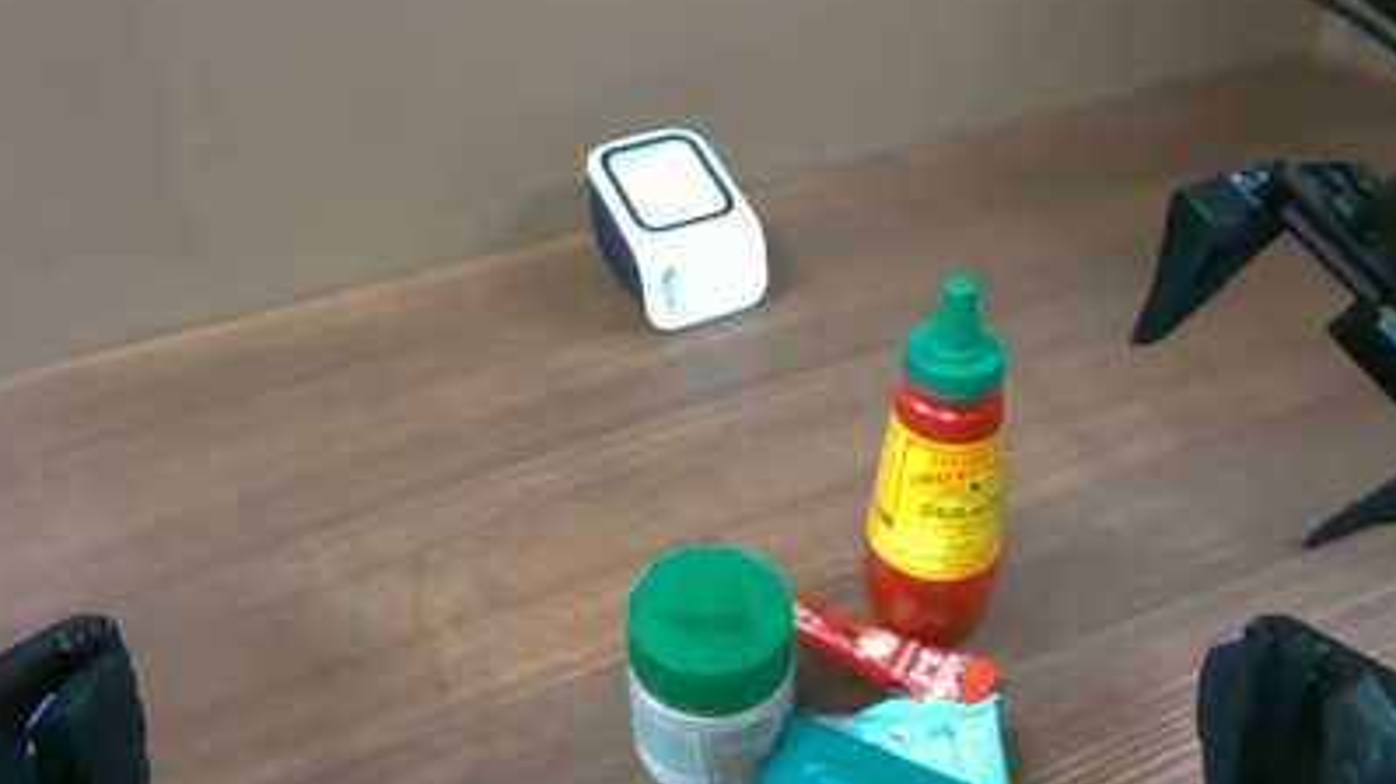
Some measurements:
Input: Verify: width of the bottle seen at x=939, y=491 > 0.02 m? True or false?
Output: true
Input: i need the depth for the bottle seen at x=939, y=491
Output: That's 0.472 m.
